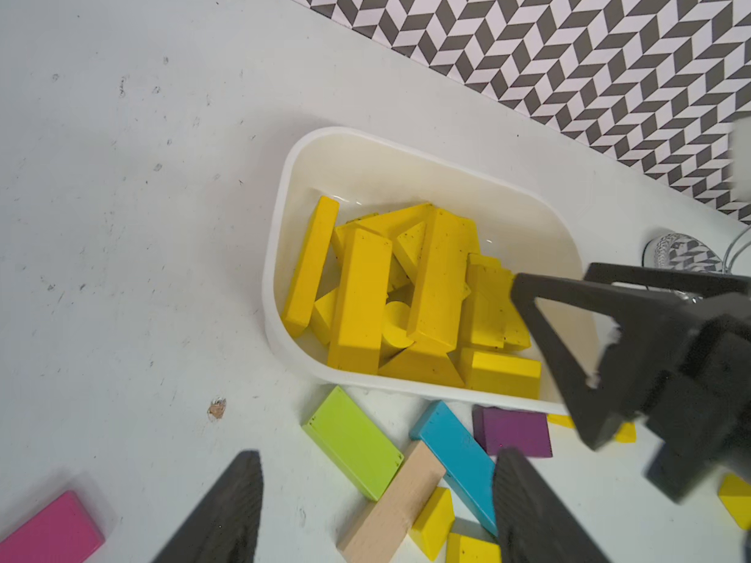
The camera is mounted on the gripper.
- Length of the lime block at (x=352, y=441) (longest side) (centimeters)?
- Approximately 6.2 centimeters.
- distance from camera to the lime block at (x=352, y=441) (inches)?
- Approximately 10.0 inches.
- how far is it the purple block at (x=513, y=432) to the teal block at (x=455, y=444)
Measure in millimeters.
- Approximately 52 millimeters.
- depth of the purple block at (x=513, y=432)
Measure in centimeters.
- Approximately 30.2 centimeters.
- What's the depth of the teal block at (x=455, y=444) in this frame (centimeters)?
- Approximately 28.1 centimeters.
